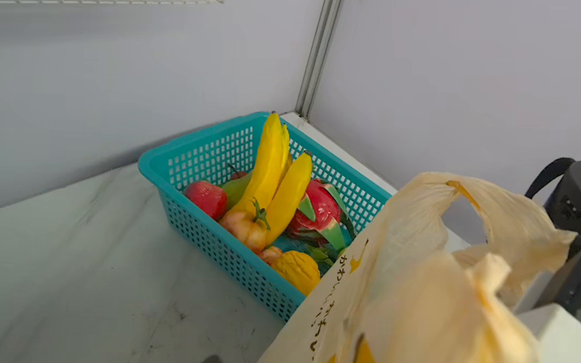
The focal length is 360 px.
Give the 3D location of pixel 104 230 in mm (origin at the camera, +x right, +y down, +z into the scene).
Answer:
(-240, 60, 560)

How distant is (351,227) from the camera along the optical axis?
60.4cm

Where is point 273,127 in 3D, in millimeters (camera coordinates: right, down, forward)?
(-19, -73, 539)

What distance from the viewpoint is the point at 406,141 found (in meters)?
0.809

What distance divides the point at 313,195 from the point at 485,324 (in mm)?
503

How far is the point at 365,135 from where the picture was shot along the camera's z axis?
0.881 metres

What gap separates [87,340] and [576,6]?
2.665ft

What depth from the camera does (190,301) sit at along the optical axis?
509 millimetres

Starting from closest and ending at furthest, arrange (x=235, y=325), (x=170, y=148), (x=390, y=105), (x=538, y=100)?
(x=235, y=325) < (x=170, y=148) < (x=538, y=100) < (x=390, y=105)

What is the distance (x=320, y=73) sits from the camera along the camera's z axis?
909mm

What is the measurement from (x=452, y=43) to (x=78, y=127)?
64.4 centimetres

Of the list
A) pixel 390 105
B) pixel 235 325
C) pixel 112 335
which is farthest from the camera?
pixel 390 105

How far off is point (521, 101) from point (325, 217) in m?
0.433

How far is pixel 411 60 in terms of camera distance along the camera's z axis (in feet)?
2.429

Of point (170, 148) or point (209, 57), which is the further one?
point (209, 57)

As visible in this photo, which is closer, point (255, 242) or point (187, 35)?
point (255, 242)

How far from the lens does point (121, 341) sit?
1.507 ft

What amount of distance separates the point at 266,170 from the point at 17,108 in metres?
0.301

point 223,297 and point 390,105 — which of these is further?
point 390,105

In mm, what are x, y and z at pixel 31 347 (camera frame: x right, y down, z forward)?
(-253, 157, 442)

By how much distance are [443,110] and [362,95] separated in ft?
0.662

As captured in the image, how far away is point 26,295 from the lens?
1.572ft

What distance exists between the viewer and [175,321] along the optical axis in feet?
1.598
